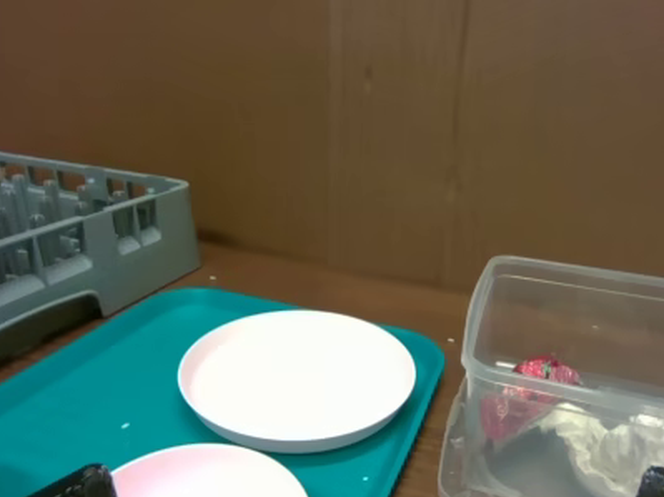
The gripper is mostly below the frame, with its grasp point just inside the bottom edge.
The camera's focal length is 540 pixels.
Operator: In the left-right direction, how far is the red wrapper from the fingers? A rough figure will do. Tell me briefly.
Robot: Roughly 77 mm to the right for the red wrapper.
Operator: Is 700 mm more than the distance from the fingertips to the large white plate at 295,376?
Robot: yes
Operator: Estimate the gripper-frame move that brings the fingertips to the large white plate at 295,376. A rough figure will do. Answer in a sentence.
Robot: Measured from the fingertips in the end effector's frame, the large white plate at 295,376 lies 66 mm to the left, 173 mm down and 305 mm forward.
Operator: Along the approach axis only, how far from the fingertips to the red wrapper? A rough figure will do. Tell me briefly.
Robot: Close to 178 mm.
